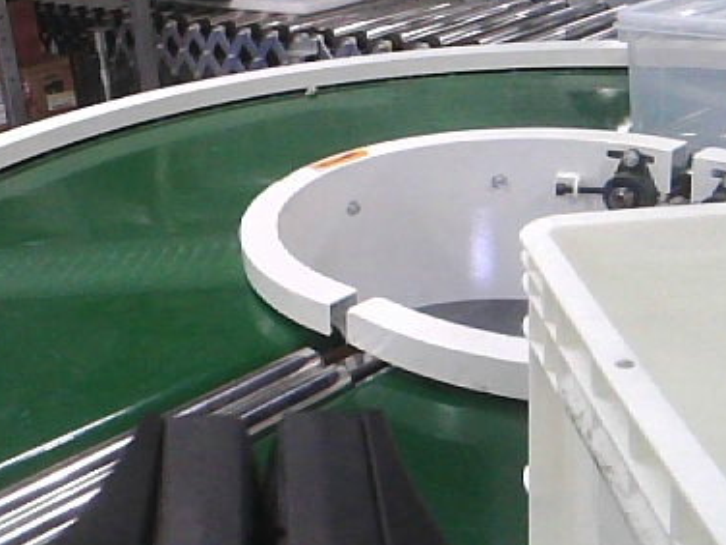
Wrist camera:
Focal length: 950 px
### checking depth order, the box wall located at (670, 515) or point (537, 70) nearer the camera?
the box wall located at (670, 515)

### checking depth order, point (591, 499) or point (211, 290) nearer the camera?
point (591, 499)

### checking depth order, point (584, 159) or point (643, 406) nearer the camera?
point (643, 406)

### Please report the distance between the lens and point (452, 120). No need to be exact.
1459 mm

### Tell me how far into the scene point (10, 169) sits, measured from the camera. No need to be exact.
1361 mm

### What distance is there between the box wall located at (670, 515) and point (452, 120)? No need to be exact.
1195 mm

